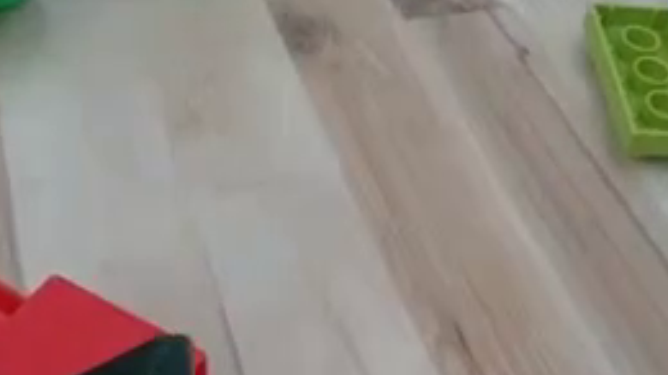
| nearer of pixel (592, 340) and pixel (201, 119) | pixel (592, 340) |
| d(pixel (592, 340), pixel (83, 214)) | 13.7 centimeters |
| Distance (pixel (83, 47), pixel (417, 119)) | 10.6 centimeters |
